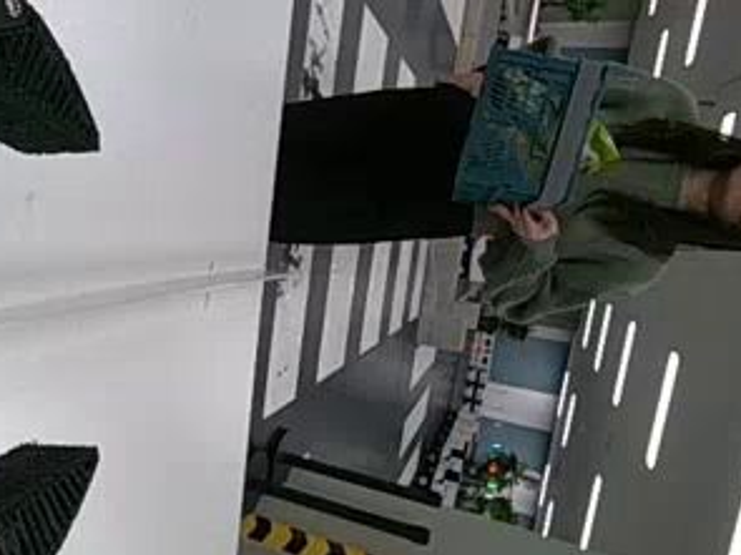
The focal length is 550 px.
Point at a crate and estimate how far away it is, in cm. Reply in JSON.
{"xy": [538, 99], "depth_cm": 79.5}
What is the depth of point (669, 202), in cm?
103.0
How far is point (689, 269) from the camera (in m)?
5.606
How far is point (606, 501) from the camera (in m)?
7.151
